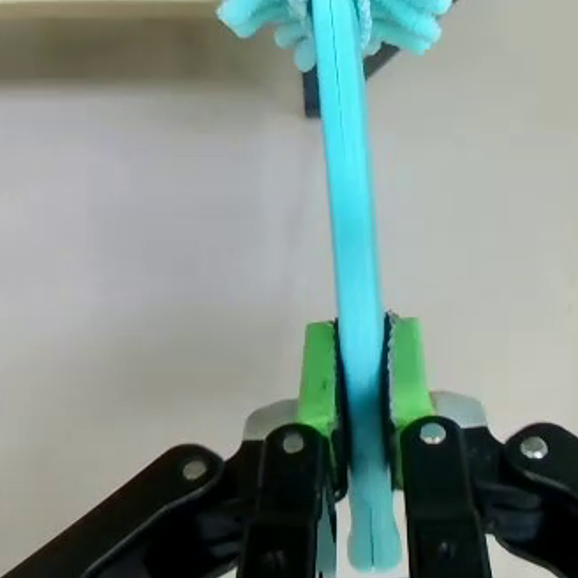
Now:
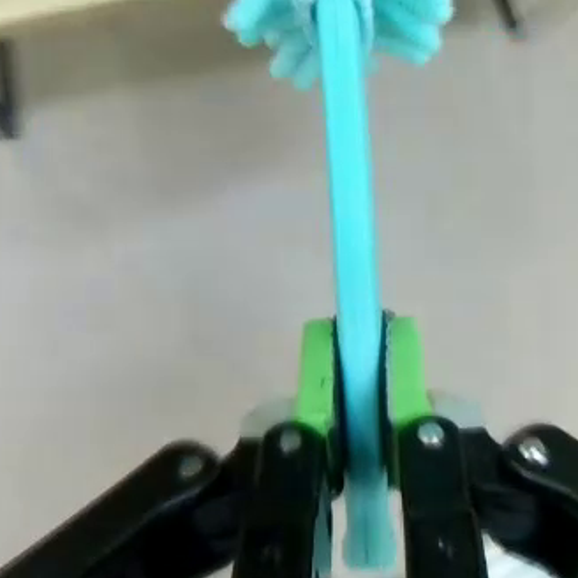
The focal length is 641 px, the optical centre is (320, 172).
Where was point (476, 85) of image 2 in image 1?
[236, 176]
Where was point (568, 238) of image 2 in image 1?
hidden
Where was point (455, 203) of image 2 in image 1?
[154, 327]
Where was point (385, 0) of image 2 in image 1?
moved
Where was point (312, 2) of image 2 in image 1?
moved
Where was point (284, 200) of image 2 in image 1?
out of view
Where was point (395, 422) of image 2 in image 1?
on the gripper
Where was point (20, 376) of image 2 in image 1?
out of view
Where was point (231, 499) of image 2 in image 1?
on the gripper
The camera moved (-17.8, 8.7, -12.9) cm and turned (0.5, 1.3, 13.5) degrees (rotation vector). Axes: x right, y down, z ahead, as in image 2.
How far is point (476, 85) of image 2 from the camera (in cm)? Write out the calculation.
Same point in image 1: (236, 176)
Lens distortion: small
Without the rotation = (236, 176) rotated by (-0.5, -1.3, -13.5) degrees = (225, 203)
Parallax in x = 225 − 476 = -251 px
Pixels from centre = 225 − 320 = -95 px
Depth = (focal length × move right − pixels from centre × move ahead) / parallax = (641 × (-17.8) − (-95) × (-12.9)) / (-251) = (-11409.8 − 1225.5) / (-251) = -12635.3 / (-251) = 50.3 cm
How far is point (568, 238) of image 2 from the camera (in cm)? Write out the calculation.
Same point in image 1: hidden, so can't triangulate
Estimated depth ≈ 49.0 cm
